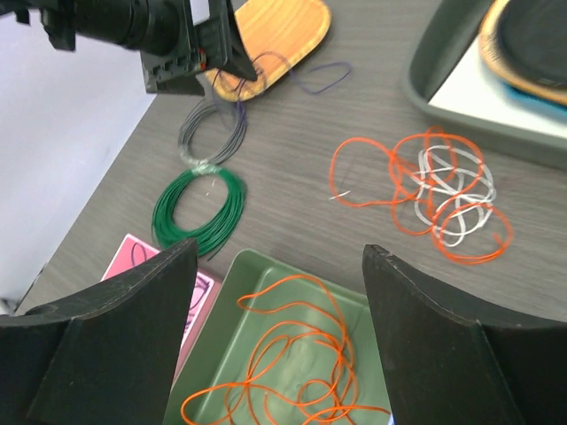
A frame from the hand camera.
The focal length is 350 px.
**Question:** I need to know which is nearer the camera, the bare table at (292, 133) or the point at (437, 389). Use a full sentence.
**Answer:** Between the bare table at (292, 133) and the point at (437, 389), the lens is nearest to the point at (437, 389).

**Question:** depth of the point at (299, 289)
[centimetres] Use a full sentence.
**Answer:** The camera sees the point at (299, 289) at a depth of 36.2 cm.

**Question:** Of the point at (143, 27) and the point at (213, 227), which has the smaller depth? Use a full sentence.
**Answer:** Measured from the camera, the closer of the point at (143, 27) and the point at (213, 227) is the point at (143, 27).

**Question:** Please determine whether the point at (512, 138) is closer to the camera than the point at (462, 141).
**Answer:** Yep.

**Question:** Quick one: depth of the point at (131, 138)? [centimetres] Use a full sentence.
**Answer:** The distance between the lens and the point at (131, 138) is 61.1 cm.

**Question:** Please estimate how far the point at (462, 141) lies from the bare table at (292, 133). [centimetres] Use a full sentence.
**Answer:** Between the point at (462, 141) and the bare table at (292, 133), the distance is 20.3 cm.

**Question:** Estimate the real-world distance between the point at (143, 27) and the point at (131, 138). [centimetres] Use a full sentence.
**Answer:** A string stretched from the point at (143, 27) to the point at (131, 138) would measure 33.0 cm.

